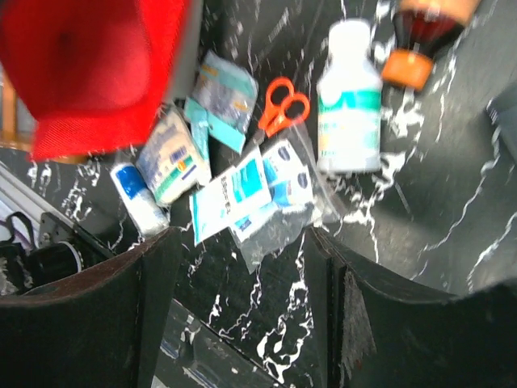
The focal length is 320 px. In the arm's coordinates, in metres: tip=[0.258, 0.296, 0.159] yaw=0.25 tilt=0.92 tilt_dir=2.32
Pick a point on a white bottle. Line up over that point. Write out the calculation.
White bottle: at (349, 88)
Spot straight below the gripper: (332, 203)
Error right in the picture: about 0.022 m
Error up in the picture: about 0.082 m
Picture right, in the arm's axes = (cos(yaw), sin(yaw)) = (cos(0.25), sin(0.25)) = (0.969, 0.247)
Picture up, in the arm's axes = (-sin(yaw), cos(yaw)) = (-0.247, 0.969)
Move = error right * picture right + error up * picture up = 0.022 * (0.969, 0.247) + 0.082 * (-0.247, 0.969) = (0.001, 0.085) m
New position = tip + move = (0.258, 0.296) + (0.001, 0.085) = (0.259, 0.381) m
Length of the move = sqrt(0.001^2 + 0.085^2) = 0.085 m
Lined up before the move (within 0.02 m)? 0.085 >= 0.02, so no
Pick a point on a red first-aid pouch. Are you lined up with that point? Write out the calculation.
Red first-aid pouch: at (86, 64)
Spot straight below the gripper: (332, 203)
Error right in the picture: about -0.112 m
Error up in the picture: about 0.092 m
Picture right, in the arm's axes = (cos(yaw), sin(yaw)) = (cos(0.25), sin(0.25)) = (0.969, 0.247)
Picture up, in the arm's axes = (-sin(yaw), cos(yaw)) = (-0.247, 0.969)
Move = error right * picture right + error up * picture up = -0.112 * (0.969, 0.247) + 0.092 * (-0.247, 0.969) = (-0.131, 0.061) m
New position = tip + move = (0.258, 0.296) + (-0.131, 0.061) = (0.127, 0.357) m
Length of the move = sqrt((-0.131)^2 + 0.061^2) = 0.145 m
Lined up (within 0.02 m)? 0.145 >= 0.02, so no
